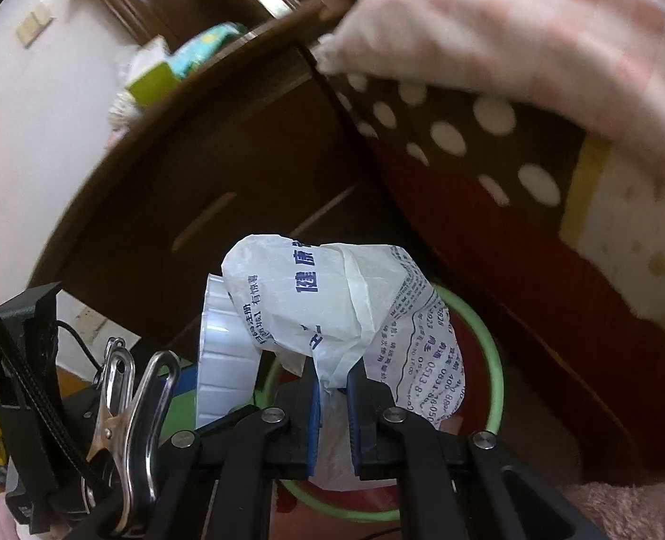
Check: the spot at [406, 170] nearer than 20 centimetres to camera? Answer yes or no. no
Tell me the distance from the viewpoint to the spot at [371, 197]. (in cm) About 38 centimetres.
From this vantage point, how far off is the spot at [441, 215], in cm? Approximately 28 centimetres.
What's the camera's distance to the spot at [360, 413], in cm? 8 centimetres, roughly.
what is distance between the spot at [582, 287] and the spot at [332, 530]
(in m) I'd say 0.48 metres.
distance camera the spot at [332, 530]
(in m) Estimated at 0.33 metres.
